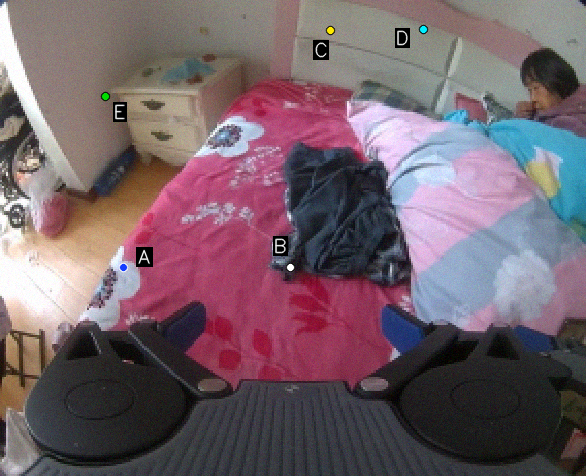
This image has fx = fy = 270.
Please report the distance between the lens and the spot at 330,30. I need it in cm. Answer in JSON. {"value_cm": 81.5}
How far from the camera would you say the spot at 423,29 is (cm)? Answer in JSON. {"value_cm": 68.9}
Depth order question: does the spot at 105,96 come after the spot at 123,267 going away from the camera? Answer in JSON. {"value": true}
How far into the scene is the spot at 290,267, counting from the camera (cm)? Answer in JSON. {"value_cm": 56.8}
